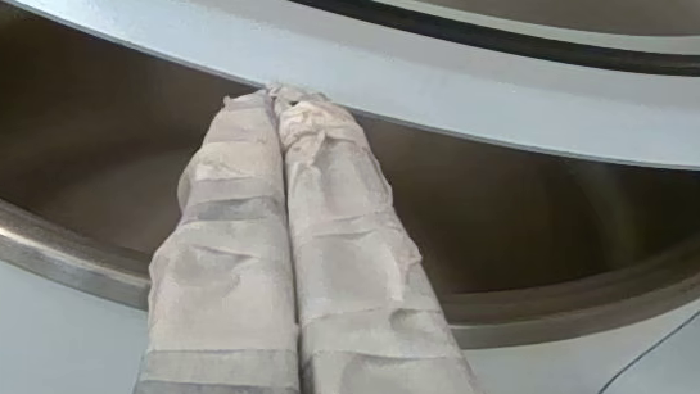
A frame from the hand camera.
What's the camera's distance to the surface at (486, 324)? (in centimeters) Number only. 17.0
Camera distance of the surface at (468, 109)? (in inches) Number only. 5.8
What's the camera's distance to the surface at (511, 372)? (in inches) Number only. 7.1
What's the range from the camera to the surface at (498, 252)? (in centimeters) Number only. 32.3
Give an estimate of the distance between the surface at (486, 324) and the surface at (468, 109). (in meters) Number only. 0.047
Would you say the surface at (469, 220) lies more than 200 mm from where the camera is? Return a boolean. true
